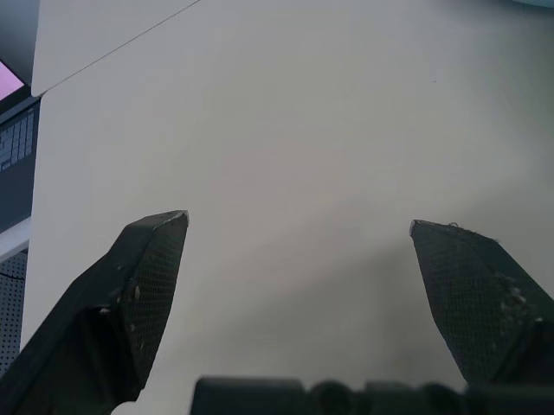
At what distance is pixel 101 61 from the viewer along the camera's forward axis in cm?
32.1

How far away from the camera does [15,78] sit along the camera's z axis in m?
0.52

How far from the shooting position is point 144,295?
0.07 metres

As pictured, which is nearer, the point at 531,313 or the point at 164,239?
the point at 531,313

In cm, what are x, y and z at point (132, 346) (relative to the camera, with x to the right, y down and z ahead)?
(-2.8, 2.6, 6.4)

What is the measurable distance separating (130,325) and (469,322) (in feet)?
0.23

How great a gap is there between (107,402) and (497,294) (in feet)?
0.26

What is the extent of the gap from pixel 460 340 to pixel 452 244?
2.2 cm

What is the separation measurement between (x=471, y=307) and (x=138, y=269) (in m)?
0.07

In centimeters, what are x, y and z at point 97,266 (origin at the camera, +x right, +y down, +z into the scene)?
(-3.5, 1.1, 6.6)

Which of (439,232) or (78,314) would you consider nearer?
(78,314)

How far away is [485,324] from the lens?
69 millimetres

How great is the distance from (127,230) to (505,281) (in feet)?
0.26

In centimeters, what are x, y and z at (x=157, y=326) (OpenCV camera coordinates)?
(-2.7, 2.7, 7.7)

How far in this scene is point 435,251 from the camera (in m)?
0.09

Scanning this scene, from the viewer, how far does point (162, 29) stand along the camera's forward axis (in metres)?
0.30

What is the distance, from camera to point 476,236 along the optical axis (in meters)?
0.08

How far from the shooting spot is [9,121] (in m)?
0.55

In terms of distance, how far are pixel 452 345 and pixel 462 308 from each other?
0.034 feet

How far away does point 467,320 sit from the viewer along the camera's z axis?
75 millimetres
